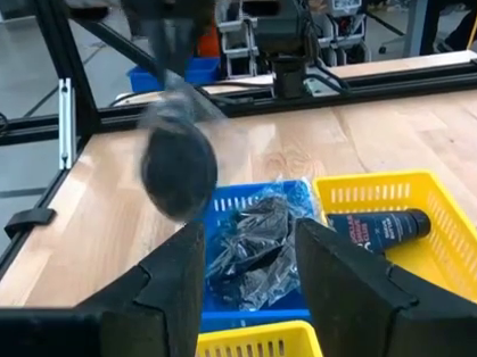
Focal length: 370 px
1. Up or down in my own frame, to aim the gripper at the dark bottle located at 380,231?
down
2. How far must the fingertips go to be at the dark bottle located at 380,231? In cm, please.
25.8 cm
